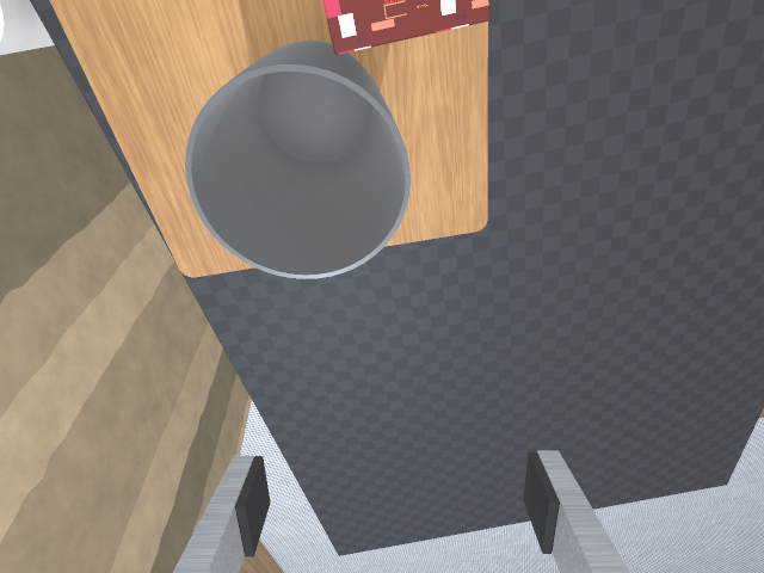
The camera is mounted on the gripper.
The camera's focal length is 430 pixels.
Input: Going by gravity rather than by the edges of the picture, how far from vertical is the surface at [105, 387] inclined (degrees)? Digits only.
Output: 0
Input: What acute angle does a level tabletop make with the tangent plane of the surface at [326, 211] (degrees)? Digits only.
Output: 89
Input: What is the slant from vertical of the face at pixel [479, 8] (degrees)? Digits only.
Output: 90
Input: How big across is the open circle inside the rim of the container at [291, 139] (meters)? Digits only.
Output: 0.122
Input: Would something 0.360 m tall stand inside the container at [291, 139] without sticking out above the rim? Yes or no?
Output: no
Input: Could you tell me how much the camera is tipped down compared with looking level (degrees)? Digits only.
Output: 56
